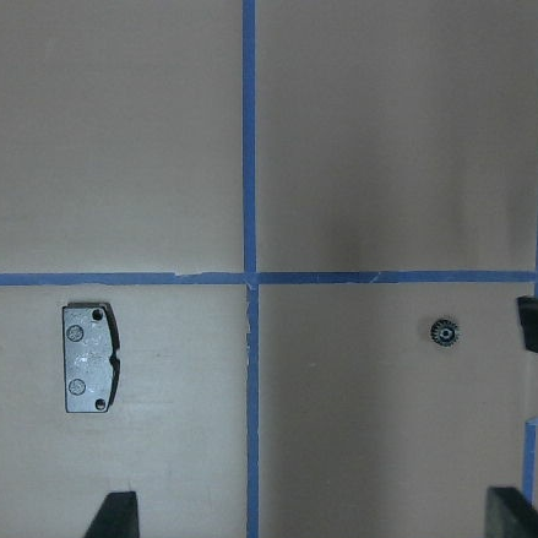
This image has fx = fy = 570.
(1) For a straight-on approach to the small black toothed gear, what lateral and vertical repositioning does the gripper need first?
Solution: 12.2 cm to the right, 0.3 cm up
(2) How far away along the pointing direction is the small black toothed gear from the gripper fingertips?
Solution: 26.3 cm
